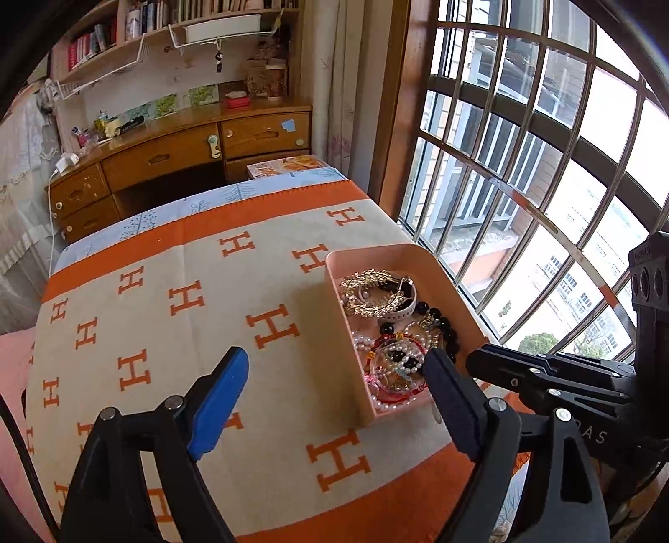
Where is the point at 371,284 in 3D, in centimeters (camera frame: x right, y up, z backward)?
(4.2, -0.2, -27.9)

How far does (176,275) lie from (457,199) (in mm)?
679

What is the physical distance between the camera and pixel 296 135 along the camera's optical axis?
84.7 centimetres

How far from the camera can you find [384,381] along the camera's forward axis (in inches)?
8.64

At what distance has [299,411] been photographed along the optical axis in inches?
8.10

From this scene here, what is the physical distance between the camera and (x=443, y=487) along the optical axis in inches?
6.18

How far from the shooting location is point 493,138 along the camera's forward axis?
0.459 meters

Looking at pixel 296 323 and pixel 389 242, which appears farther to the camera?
pixel 389 242

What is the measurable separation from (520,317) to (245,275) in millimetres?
611

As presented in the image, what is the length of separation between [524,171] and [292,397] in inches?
24.08

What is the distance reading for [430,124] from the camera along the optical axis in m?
0.670

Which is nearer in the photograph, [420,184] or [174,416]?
[174,416]

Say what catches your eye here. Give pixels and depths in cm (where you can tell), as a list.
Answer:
- wooden desk [187, 146]: 71.6 cm
- barred window [543, 167]
- gold hair clip [368, 293]: 29.5 cm
- pink tray [334, 301]: 25.0 cm

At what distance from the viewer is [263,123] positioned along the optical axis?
76.4cm

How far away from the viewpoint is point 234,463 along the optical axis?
16.7 centimetres

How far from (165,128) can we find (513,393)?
1.137 meters

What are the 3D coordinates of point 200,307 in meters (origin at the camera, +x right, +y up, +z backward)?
(-0.154, -0.028, -0.270)
